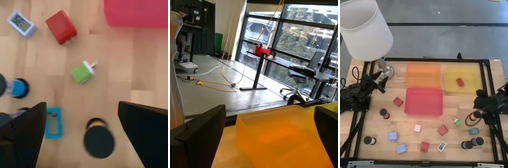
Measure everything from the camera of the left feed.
Report the distance the red charger at (61, 27) lies ahead of the fingertips along the gripper's heading.
Answer: 23.8 centimeters
Should the hand be moved left or right to match up with the red charger at (61, 27)?
Answer: left
Give the two-axis move, ignoring depth, that centers the gripper on the teal rectangle at (53, 123).
Answer: 4.7 centimeters to the left and 13.2 centimeters down
Straight-line distance, gripper fingertips to the black cylinder at (99, 139)?
Answer: 12.1 centimeters
Under 47 centimeters from my fingertips to the green charger at (82, 73)?
Answer: yes
Required end-effector translation to the white rectangle at (21, 23)?
Answer: 12.2 centimeters to the left, 6.2 centimeters up and 27.5 centimeters forward
In the wrist-mounted camera's frame, is an up or a down shift needed to point at the red charger at (61, 27)?
Answer: up
With 30 centimeters more along my pointing direction, would I still be short of the teal rectangle at (53, 123)?
Answer: no
